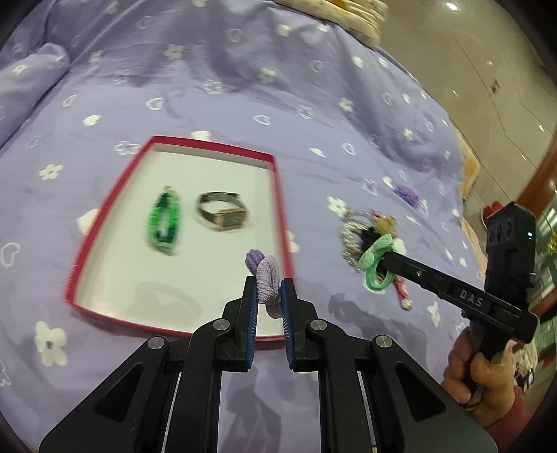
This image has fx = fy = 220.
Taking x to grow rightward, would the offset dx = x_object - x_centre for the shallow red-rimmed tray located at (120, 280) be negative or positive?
Negative

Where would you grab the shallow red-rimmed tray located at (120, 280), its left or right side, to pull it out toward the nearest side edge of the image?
Left

